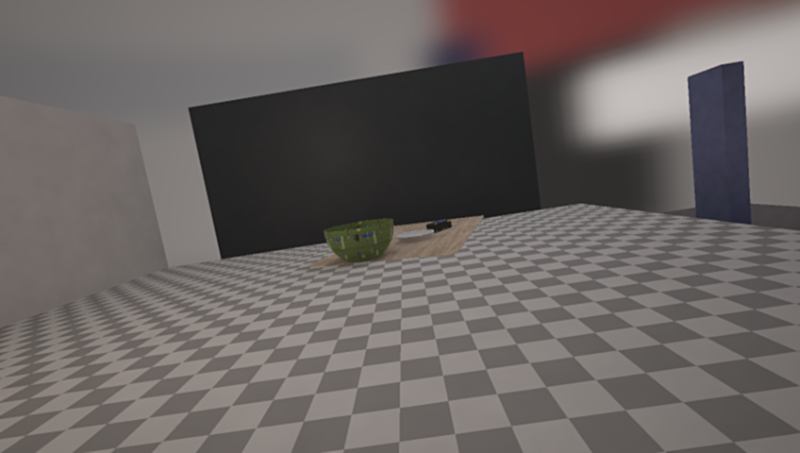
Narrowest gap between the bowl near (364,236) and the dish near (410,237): 5.9 cm
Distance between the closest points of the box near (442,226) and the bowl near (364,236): 16.8 cm
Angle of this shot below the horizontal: 7°
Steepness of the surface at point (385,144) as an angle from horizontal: 90°
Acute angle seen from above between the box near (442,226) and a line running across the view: 49°
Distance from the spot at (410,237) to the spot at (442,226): 14.0 cm
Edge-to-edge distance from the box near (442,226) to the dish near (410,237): 3.1 cm
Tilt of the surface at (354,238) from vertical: 8°
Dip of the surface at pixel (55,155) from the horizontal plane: 90°
